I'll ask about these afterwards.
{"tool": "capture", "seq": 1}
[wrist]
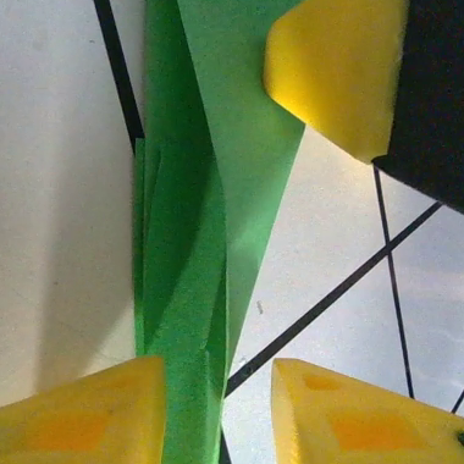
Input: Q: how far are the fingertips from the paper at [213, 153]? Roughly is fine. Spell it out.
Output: forty-nine millimetres
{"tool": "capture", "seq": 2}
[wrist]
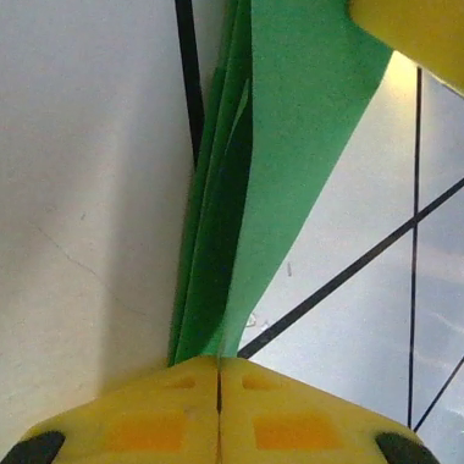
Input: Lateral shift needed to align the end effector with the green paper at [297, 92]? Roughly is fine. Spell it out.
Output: right: fifteen millimetres
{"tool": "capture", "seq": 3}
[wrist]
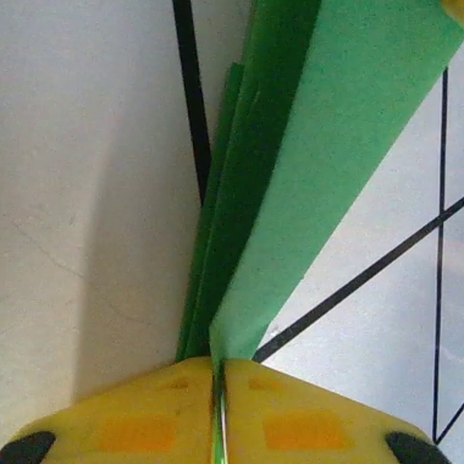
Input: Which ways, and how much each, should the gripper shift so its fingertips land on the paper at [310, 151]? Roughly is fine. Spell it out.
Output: right: sixteen millimetres, up: forty-two millimetres, forward: twelve millimetres
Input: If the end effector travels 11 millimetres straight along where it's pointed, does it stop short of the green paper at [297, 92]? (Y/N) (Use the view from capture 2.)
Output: Y
